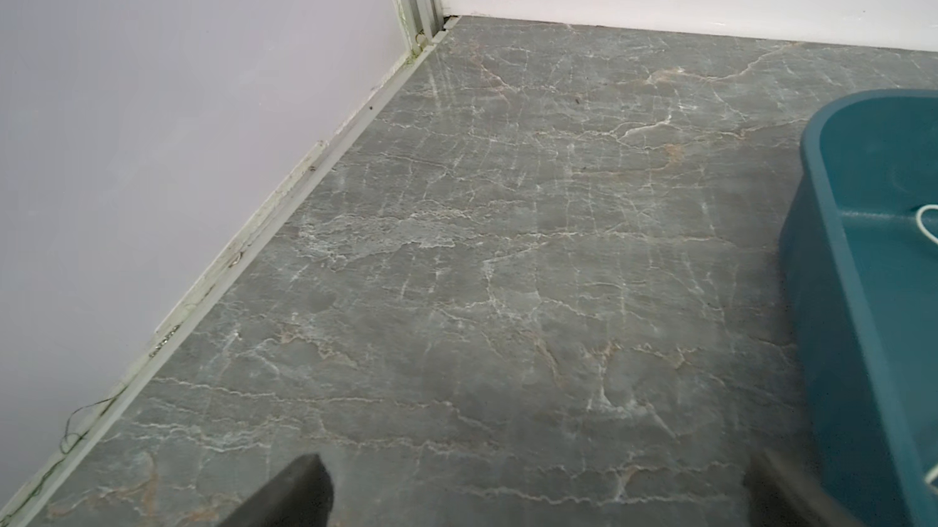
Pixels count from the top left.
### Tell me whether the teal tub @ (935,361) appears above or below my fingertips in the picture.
The teal tub @ (935,361) appears above the fingertips in the picture.

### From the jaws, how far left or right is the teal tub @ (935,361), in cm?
16.9 cm right, roughly.

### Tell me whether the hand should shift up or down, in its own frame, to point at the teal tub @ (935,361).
You'd move down.

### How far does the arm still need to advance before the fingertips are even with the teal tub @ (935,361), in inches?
The teal tub @ (935,361): 2.8 in.

